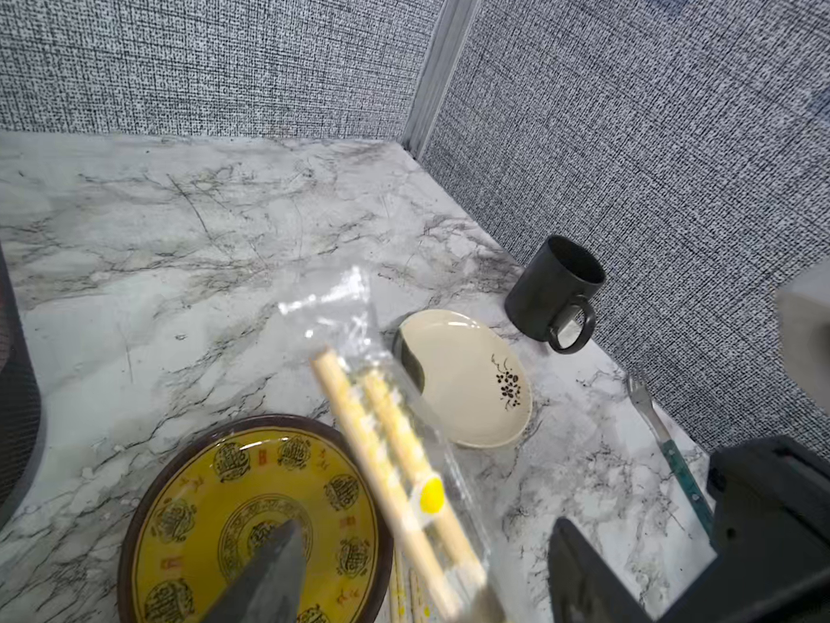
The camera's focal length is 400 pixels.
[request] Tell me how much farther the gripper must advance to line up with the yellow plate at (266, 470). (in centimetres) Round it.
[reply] 13 cm
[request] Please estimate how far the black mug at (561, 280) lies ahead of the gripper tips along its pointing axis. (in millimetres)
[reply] 333 mm
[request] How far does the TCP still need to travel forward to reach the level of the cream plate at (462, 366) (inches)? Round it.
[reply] 11 in
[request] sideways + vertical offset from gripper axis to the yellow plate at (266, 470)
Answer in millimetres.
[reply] 102 mm to the left, then 119 mm down
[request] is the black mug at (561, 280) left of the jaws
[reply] No
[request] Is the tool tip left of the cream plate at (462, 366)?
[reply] Yes
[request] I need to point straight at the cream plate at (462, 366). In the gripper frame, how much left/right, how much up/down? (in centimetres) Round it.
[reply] 4 cm to the right, then 14 cm down
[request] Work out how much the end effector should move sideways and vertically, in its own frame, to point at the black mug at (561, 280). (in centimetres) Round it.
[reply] 15 cm to the right, then 8 cm down
